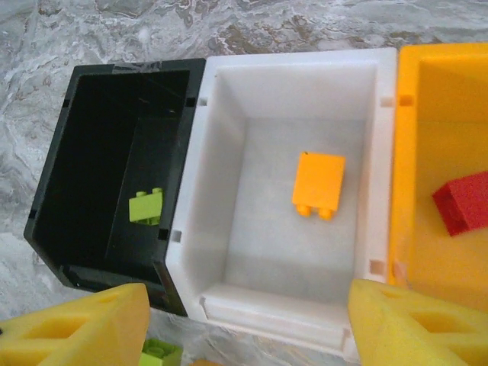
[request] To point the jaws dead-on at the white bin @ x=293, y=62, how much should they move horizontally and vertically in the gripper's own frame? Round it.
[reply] 3 centimetres right and 6 centimetres up
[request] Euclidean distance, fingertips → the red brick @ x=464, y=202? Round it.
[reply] 16 centimetres
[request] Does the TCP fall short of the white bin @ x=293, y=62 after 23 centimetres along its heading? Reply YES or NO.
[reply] NO
